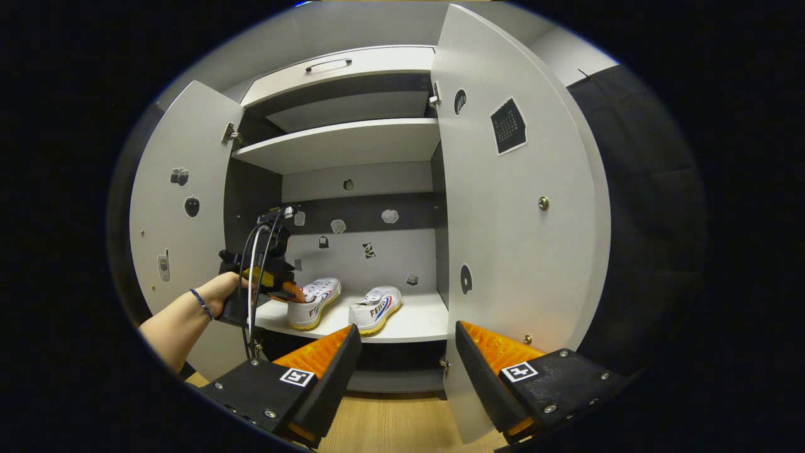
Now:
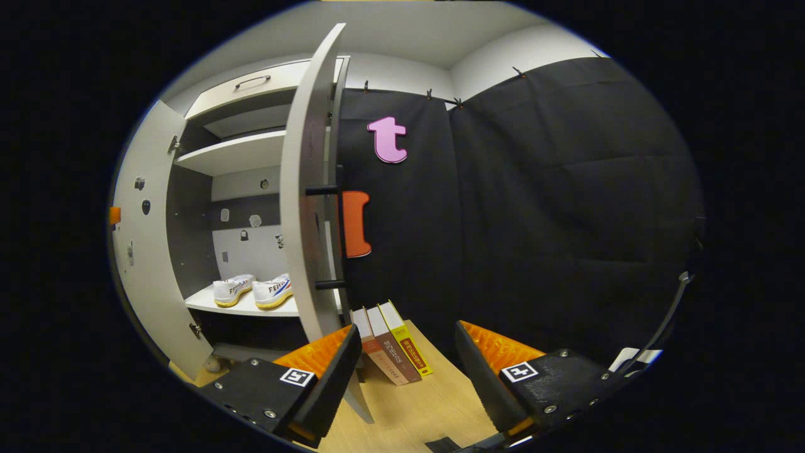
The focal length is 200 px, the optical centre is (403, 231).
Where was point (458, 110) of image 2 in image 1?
hidden
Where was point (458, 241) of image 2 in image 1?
hidden
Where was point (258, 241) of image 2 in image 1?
[342, 249]
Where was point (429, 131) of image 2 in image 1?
hidden
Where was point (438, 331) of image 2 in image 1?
hidden
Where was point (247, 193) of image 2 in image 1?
[327, 194]
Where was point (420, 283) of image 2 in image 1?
hidden
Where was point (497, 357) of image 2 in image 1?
on the gripper
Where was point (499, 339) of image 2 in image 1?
on the gripper
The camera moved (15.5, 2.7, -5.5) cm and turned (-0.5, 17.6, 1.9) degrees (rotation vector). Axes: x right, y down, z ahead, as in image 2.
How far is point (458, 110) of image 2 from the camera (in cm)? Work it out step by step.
In image 1: hidden, so can't triangulate
Depth by eye ≈ 102.9 cm
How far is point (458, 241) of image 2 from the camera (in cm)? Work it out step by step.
In image 1: hidden, so can't triangulate
Depth by eye ≈ 102.7 cm
